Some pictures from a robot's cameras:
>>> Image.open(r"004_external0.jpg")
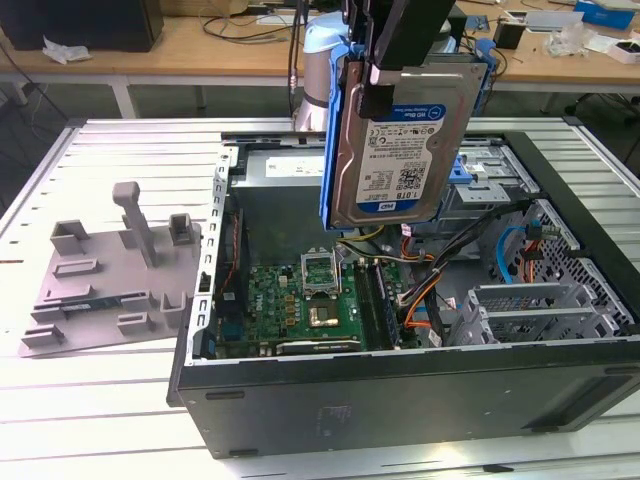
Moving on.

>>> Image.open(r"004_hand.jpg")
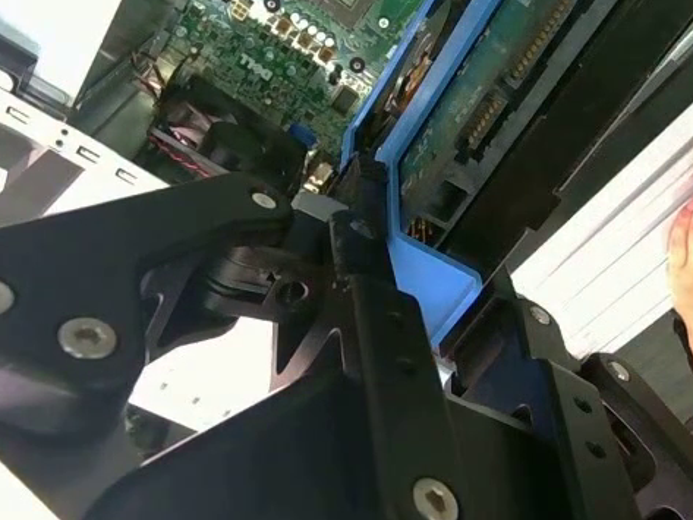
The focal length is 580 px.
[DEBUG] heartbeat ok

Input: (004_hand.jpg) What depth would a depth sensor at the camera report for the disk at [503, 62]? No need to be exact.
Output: The disk at [503, 62] sits about 4 inches away.
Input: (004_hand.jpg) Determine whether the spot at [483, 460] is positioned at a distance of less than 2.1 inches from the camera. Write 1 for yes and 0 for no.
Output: 0
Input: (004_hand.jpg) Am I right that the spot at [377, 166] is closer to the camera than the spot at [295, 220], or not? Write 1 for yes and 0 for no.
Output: 0
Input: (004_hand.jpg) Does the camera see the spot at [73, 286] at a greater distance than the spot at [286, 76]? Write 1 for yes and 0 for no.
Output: 0
